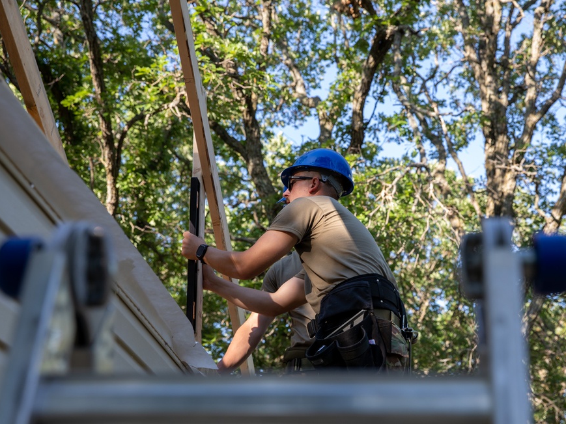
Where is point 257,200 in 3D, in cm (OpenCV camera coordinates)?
(-44, -20, 1153)

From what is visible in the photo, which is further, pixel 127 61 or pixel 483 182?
pixel 483 182

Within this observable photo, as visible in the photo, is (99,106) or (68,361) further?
(99,106)

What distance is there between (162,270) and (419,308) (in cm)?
466

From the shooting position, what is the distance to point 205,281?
379 cm

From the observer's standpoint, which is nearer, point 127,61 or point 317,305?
point 317,305

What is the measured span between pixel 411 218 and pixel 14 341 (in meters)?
9.91

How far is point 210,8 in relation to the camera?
11.3 m

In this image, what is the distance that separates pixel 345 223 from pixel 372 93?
31.7ft

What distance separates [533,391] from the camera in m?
12.3

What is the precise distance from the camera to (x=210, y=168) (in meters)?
4.13

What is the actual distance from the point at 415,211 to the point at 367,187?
1012mm

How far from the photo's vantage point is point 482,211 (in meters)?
12.9

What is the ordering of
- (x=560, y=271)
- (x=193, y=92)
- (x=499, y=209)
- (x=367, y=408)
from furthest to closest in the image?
(x=499, y=209) > (x=193, y=92) > (x=560, y=271) > (x=367, y=408)

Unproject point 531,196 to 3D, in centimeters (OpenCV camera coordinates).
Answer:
(470, -29, 1266)

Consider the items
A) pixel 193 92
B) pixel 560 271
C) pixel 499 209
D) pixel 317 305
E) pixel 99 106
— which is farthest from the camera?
pixel 499 209

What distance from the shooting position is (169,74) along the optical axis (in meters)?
9.98

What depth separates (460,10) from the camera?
1349cm

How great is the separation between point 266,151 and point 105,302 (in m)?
14.2

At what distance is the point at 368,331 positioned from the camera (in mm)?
2809

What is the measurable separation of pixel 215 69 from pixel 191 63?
21.5 feet

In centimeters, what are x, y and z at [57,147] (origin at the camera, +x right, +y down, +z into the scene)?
(-106, -31, 318)

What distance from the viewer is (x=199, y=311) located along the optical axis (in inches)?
154
